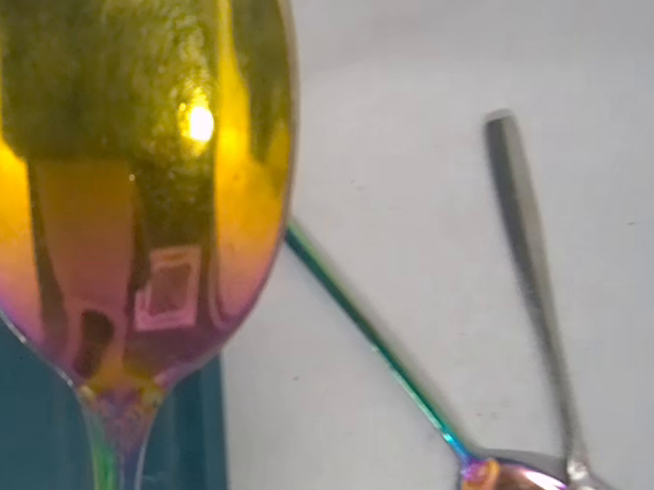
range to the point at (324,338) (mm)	243
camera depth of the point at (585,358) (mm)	259
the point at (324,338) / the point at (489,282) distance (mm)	58
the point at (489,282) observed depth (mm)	255
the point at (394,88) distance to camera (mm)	254
